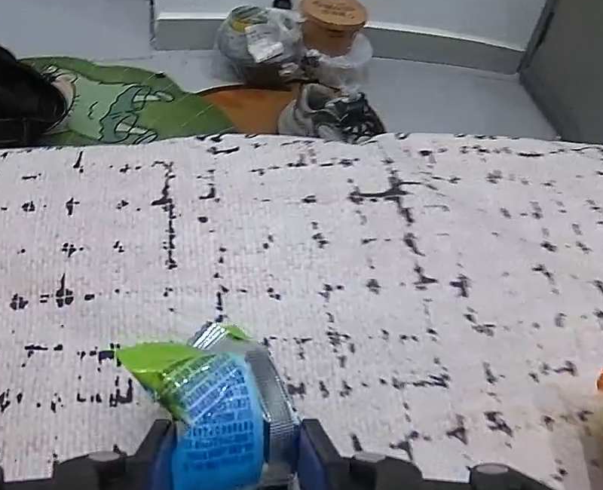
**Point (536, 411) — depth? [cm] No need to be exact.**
About 20 cm

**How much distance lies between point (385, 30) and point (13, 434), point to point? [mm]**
About 1255 mm

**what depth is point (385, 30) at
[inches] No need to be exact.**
About 49 in

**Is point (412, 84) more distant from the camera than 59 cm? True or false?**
True

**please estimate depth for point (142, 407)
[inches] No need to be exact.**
About 7 in

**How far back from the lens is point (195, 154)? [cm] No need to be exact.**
About 25 cm

